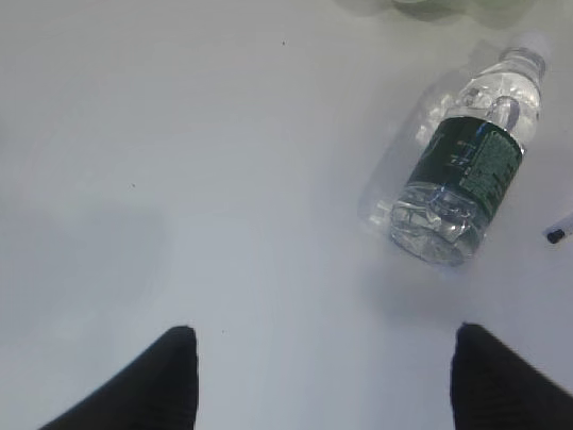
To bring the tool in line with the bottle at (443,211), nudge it right.
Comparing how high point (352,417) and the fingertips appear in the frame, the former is lower.
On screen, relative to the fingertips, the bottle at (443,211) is higher.
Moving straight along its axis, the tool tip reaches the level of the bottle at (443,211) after 8 in.
